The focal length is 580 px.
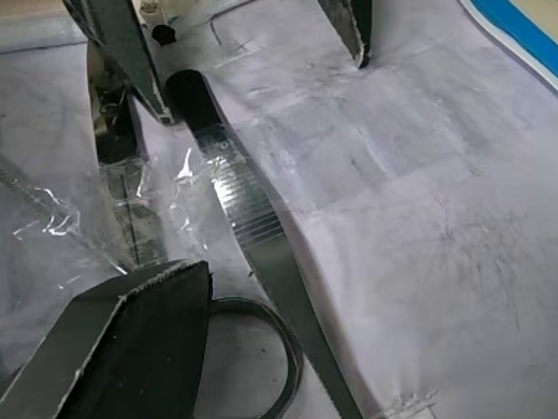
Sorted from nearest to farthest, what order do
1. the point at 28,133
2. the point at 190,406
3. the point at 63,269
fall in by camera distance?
1. the point at 190,406
2. the point at 63,269
3. the point at 28,133

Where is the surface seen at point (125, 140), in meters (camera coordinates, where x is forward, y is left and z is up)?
(0.144, 0.037, 0.016)

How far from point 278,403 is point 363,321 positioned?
0.86 inches

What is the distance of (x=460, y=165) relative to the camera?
0.430 ft

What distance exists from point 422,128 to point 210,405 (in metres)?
0.082

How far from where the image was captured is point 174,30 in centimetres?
18.0

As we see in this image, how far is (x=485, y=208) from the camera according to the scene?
12.2 cm

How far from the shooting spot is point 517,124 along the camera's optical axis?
0.449 feet

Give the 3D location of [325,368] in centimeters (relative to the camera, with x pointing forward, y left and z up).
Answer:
(9.8, -0.8, -2.7)

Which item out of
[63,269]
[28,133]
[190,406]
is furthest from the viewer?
[28,133]

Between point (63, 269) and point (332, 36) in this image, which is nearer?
point (63, 269)

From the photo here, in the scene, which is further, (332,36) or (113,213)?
(332,36)

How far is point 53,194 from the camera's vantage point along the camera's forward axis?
13.7 centimetres

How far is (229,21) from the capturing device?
0.605 feet

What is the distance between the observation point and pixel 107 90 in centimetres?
15.8

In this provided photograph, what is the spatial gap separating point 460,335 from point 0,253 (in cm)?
9.4

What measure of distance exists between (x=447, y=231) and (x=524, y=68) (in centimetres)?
6.1

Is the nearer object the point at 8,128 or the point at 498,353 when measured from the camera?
the point at 498,353

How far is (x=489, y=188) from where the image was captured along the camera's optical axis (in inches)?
4.93

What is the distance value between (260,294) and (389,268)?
2.6 cm

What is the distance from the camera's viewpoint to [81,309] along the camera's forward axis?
73 mm

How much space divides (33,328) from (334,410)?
2.29 inches

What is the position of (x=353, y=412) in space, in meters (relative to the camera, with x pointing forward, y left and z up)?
(0.092, -0.012, -0.033)
